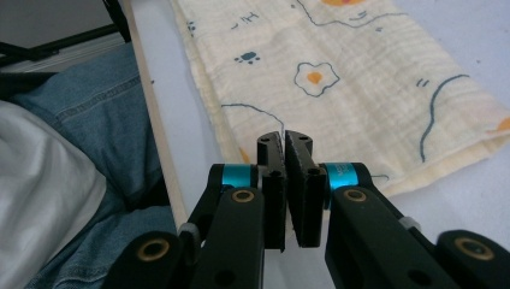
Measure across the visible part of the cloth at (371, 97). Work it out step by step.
True span ≈ 17.2 cm
Edge pixels: (202, 97), (492, 97)
Apparent span = 492 − 202 = 290 px
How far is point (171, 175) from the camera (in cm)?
15.0
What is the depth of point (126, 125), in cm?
30.6
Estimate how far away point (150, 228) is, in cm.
25.0
